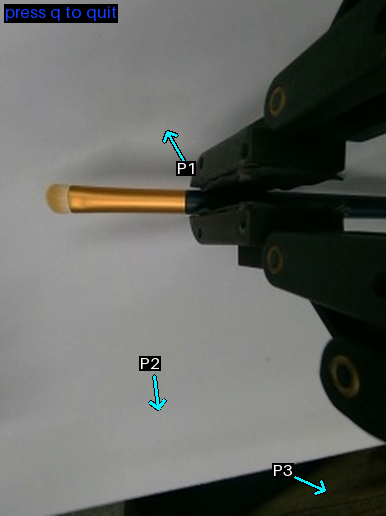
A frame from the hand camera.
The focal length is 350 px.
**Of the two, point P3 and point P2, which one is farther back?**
point P3

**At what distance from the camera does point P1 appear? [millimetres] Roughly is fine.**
123 millimeters

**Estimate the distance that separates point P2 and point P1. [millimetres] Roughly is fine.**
110 millimeters

